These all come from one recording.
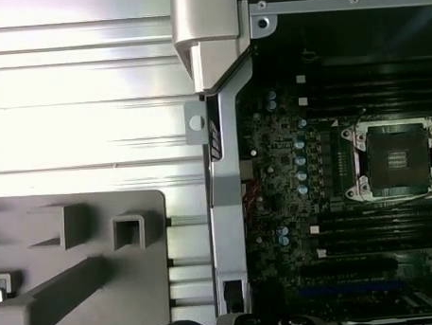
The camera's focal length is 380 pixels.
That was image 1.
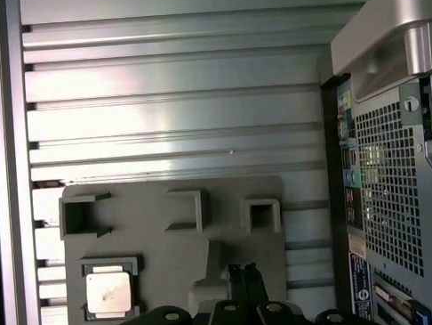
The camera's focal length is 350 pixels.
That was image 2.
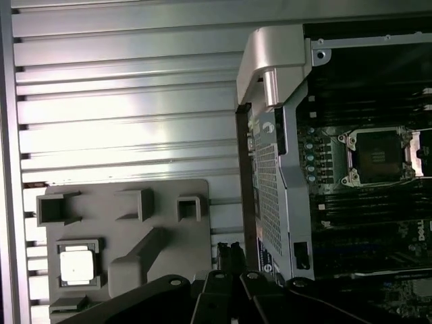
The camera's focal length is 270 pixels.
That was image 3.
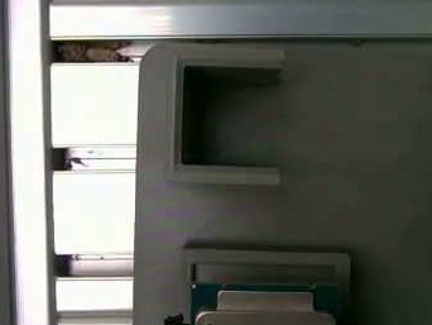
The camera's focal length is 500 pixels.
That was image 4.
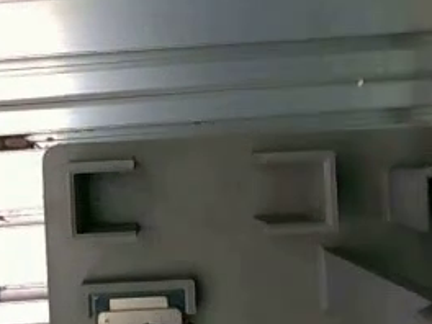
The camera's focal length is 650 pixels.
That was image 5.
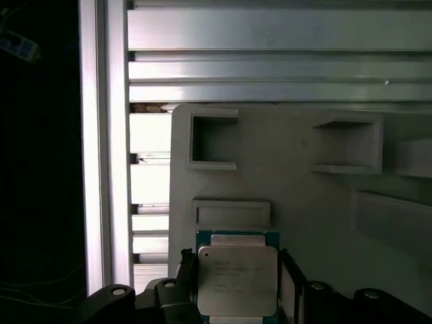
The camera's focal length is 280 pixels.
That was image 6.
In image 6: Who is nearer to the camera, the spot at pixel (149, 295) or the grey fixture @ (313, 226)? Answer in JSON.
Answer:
{"value": "spot at pixel (149, 295)"}
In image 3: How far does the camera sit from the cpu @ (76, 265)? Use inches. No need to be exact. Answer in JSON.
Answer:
{"value_in": 13}
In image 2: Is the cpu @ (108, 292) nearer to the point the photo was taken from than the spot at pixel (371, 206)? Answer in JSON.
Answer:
{"value": false}
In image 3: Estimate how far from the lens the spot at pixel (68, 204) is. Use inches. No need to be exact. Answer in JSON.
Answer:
{"value_in": 14}
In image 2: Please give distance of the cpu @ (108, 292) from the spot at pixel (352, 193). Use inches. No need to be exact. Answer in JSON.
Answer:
{"value_in": 10}
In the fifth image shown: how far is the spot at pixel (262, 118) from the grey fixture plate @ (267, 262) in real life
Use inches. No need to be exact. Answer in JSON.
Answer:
{"value_in": 3}
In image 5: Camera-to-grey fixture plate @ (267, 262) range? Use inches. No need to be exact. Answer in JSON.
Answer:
{"value_in": 14}
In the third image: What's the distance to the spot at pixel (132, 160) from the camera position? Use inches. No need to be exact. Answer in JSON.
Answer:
{"value_in": 14}
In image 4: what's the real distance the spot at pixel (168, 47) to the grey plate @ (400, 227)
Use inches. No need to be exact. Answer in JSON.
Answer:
{"value_in": 4}
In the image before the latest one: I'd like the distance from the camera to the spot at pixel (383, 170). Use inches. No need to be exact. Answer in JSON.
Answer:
{"value_in": 14}
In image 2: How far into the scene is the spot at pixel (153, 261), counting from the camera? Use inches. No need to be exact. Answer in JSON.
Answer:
{"value_in": 14}
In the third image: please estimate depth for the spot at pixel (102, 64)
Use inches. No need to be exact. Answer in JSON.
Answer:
{"value_in": 14}
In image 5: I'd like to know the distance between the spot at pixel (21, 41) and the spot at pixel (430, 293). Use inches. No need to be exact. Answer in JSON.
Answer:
{"value_in": 9}
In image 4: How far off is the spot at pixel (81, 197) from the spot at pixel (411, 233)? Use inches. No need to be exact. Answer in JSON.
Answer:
{"value_in": 5}
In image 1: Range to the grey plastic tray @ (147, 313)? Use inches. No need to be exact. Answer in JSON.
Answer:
{"value_in": 14}
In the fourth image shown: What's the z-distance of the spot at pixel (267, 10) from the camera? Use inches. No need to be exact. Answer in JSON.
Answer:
{"value_in": 7}
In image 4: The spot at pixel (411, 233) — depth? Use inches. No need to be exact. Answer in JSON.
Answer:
{"value_in": 7}
